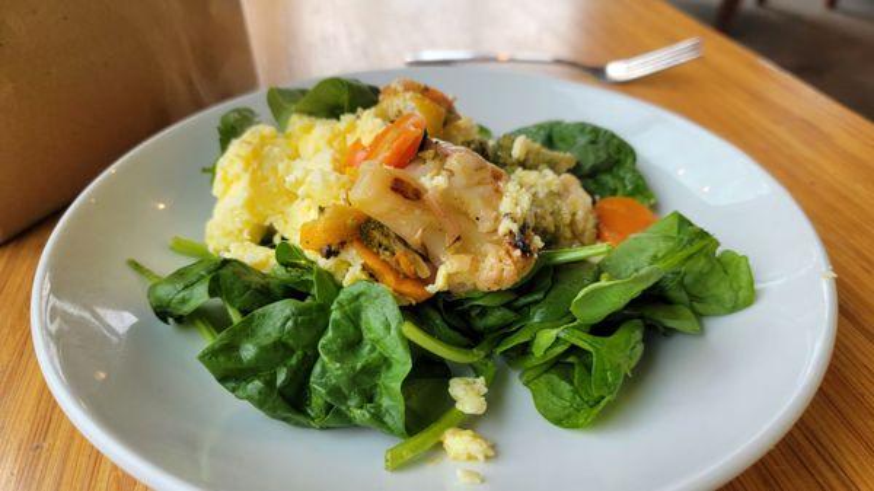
Of the silver fork and the scrambled egg seen at x=284, y=187, the shallower in depth is the scrambled egg.
Along the camera's viewing axis, the food on plate seen at x=430, y=265 is 34.6 cm out.
The distance separating the bed of spinach seen at x=443, y=335 and the carrot slice seen at x=391, y=274 is roughly 2.6 cm.
From the scrambled egg seen at x=284, y=187 to the food on plate seen at x=430, y=265 it is 7.6 cm.
Looking through the camera, the bed of spinach seen at x=443, y=335 is about 34.7 cm away.
Of the point at x=675, y=134 and the carrot slice seen at x=391, y=274, the shallower in depth is the carrot slice seen at x=391, y=274.
The estimated depth of the point at x=417, y=162 from the camera is 35.8 cm.
